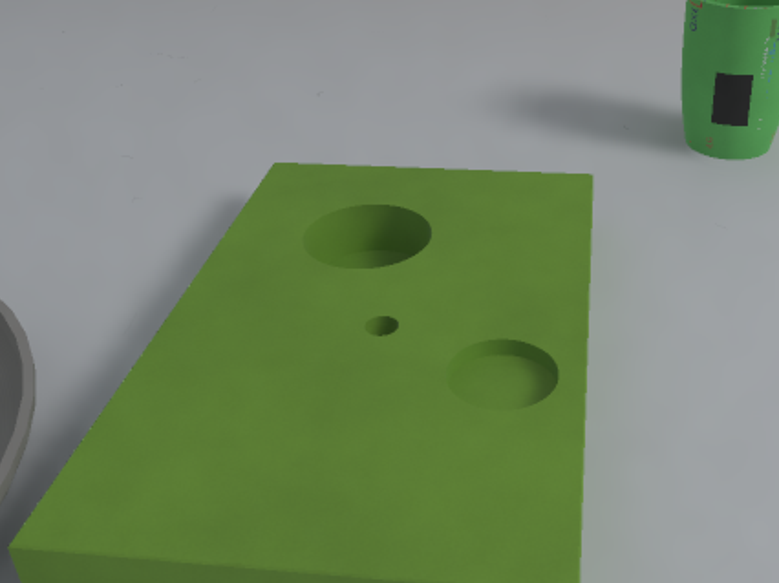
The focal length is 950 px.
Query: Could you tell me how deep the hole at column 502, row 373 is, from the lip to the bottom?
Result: around 6 millimetres
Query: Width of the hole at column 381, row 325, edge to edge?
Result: around 10 millimetres
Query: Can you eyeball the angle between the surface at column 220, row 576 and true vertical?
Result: around 0 deg
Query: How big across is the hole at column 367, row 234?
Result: around 46 millimetres
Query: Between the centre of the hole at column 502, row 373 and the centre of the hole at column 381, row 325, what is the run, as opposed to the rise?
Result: around 43 millimetres
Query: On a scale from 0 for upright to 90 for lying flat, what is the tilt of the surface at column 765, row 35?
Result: around 1 deg
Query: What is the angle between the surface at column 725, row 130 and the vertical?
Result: around 9 deg
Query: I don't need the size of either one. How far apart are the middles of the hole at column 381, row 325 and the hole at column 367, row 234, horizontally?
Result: around 56 millimetres
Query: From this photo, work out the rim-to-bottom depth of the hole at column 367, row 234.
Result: around 20 millimetres
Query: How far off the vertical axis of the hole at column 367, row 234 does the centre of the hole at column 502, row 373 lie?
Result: around 91 millimetres
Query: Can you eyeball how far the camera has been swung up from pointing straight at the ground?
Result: around 57 deg
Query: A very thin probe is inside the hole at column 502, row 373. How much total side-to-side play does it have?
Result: around 32 millimetres
